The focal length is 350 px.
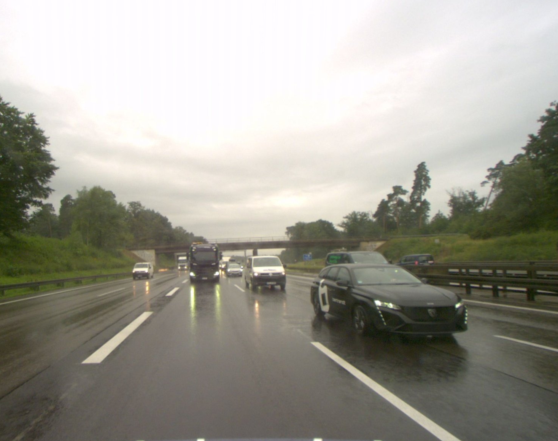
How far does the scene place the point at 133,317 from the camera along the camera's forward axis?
10.0 metres

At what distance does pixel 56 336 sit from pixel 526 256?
166 feet

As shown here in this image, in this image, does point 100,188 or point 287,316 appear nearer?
point 287,316

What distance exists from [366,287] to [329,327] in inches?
55.8

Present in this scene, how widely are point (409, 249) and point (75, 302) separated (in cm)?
6660

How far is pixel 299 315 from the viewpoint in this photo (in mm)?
10493

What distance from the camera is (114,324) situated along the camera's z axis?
8.70 m

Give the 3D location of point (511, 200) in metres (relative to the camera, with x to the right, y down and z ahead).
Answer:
(34.77, -2.33, 64.76)

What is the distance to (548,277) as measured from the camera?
14.9 m

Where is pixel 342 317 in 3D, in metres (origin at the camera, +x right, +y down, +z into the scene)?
(1.34, 2.24, 8.24)

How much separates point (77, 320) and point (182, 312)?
3.39 m

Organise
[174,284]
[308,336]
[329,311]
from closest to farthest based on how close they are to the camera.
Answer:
1. [308,336]
2. [329,311]
3. [174,284]

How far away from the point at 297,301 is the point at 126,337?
26.6ft

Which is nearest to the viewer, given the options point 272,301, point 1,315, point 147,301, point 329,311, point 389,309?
point 389,309

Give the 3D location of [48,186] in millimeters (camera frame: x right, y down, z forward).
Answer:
(-21753, -3411, 29434)

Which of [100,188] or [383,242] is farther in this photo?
[383,242]

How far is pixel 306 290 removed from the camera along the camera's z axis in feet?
61.3

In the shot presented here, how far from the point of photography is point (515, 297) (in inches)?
601

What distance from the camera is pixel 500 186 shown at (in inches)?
2754

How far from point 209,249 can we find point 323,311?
20185mm

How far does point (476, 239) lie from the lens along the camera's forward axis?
66.6 m

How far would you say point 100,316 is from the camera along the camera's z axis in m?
10.0

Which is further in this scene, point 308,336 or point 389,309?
point 308,336
